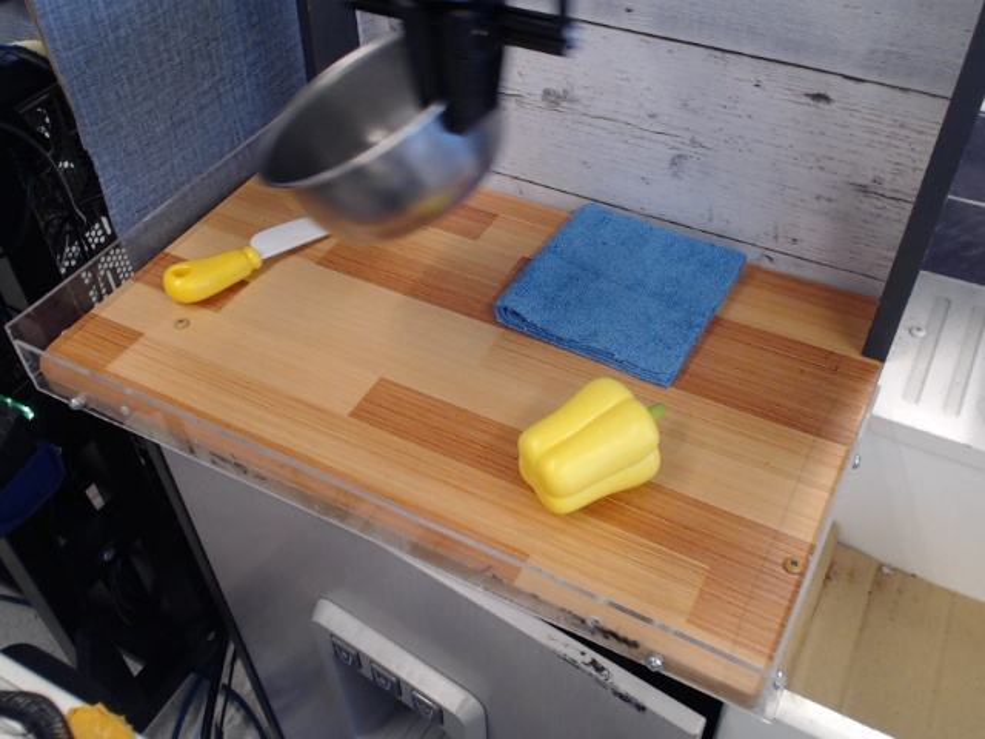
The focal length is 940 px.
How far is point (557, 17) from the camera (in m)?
0.332
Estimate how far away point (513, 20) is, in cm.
34.0
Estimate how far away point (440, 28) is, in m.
0.360
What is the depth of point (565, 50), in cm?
33.9
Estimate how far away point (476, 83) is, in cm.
35.7
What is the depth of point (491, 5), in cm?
34.3
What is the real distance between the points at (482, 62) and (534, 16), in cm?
2.6
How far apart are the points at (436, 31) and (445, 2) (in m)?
0.012
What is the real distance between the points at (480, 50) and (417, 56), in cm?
2.9
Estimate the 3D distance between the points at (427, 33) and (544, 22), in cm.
4.9
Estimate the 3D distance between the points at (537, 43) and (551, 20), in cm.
1.0
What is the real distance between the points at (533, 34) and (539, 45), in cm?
0.4
